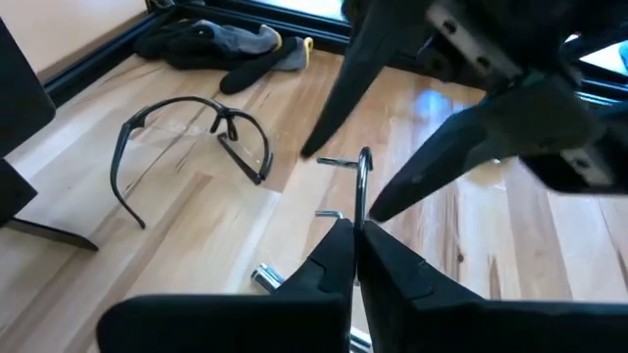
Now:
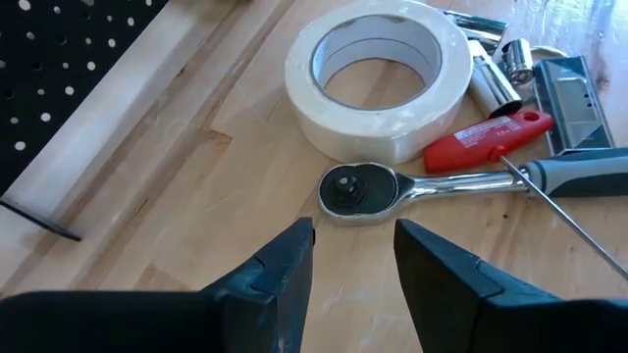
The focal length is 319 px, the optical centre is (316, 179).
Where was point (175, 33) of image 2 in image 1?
out of view
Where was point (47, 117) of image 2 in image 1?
out of view
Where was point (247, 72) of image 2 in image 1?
out of view
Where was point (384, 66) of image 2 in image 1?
out of view
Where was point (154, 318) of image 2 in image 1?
on the gripper
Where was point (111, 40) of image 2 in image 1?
out of view
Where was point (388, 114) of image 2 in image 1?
out of view
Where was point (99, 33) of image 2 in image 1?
out of view
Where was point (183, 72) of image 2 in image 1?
out of view
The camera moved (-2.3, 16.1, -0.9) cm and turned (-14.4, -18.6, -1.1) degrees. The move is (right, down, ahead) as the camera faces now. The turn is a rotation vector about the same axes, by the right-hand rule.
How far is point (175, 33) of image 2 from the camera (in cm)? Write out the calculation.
In image 1: out of view, so can't triangulate
Depth by eye ≈ 30.1 cm
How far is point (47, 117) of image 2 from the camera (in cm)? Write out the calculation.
In image 1: out of view, so can't triangulate
Depth by eye ≈ 22.8 cm
